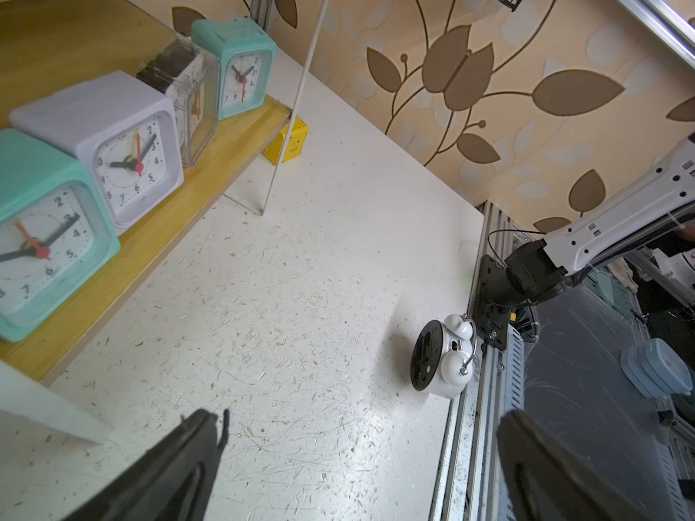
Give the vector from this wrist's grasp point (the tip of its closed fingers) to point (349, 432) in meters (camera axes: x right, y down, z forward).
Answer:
(-0.001, 0.131, 0.233)

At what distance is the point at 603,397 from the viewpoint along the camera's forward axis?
1.790 feet

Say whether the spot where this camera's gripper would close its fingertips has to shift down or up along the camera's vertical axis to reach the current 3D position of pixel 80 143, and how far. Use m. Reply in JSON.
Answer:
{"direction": "up", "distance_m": 0.097}

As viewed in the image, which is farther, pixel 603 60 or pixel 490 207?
pixel 490 207

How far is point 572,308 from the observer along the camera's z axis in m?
0.661

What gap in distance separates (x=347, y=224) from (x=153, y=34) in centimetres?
31.2

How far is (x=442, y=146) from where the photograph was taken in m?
0.737

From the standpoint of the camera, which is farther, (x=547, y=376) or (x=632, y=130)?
(x=632, y=130)

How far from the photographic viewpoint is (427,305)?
477 millimetres

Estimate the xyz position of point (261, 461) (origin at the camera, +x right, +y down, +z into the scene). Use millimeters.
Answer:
(-81, 180, 283)

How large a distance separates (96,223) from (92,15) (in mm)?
227

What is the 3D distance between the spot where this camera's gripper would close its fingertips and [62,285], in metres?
0.153

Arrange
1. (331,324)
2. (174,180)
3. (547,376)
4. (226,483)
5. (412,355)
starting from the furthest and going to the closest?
(547,376) → (412,355) → (331,324) → (226,483) → (174,180)

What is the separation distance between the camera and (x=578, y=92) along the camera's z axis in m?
0.559

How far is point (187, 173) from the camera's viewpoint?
215mm

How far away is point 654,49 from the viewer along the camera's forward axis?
481 mm

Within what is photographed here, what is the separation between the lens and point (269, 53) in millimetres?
252

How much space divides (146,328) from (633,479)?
756 millimetres

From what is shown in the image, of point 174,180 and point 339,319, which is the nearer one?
point 174,180

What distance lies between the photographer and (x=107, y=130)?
0.138m

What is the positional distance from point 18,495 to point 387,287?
399 mm

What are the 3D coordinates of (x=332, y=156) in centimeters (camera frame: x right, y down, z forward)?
(-2.8, -19.0, 56.8)

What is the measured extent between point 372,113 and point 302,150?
32.4cm

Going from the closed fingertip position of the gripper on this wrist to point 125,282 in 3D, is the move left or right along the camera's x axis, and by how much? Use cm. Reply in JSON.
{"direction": "left", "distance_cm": 12.6}

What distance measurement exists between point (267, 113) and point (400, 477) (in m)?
0.390

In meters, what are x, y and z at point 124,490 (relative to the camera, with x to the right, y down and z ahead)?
(-0.047, 0.046, 0.064)

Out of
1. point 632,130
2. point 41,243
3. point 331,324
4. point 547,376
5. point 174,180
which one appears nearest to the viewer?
point 41,243
